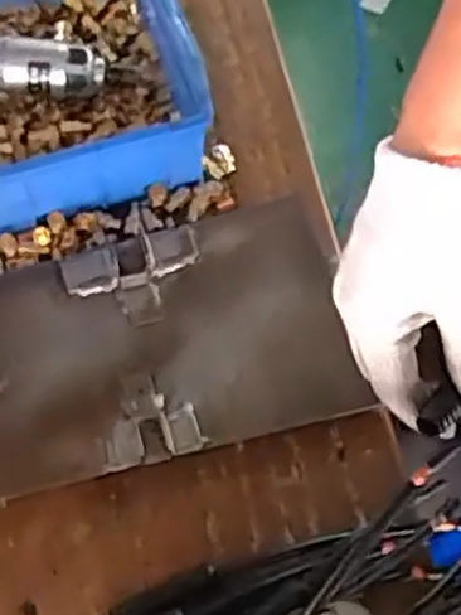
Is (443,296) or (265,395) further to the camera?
(265,395)

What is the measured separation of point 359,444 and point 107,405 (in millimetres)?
179

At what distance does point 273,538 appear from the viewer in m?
0.59

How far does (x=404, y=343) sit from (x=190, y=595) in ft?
0.72

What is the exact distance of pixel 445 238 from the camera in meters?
0.45

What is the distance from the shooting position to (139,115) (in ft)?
2.32

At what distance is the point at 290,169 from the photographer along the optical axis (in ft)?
2.42

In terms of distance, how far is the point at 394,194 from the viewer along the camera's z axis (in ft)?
1.50

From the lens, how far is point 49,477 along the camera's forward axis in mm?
587

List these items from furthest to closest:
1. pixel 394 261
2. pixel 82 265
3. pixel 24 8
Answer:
pixel 24 8, pixel 82 265, pixel 394 261

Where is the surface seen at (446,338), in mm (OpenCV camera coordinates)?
(111, 16, 465)

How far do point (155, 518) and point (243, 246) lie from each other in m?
0.21

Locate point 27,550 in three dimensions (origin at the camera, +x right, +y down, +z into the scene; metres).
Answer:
(-0.136, 0.162, 0.577)

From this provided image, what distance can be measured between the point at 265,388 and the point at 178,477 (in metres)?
0.09

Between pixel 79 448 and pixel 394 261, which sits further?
pixel 79 448

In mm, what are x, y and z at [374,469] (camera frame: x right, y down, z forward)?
(101, 113, 619)

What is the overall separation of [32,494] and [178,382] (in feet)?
0.42

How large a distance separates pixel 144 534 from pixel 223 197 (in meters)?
0.27

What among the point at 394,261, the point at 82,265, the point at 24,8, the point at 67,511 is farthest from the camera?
the point at 24,8

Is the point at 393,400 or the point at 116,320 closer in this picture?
the point at 393,400

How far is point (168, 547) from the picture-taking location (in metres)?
0.59

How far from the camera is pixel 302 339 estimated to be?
2.089 feet

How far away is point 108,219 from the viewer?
69.0 centimetres
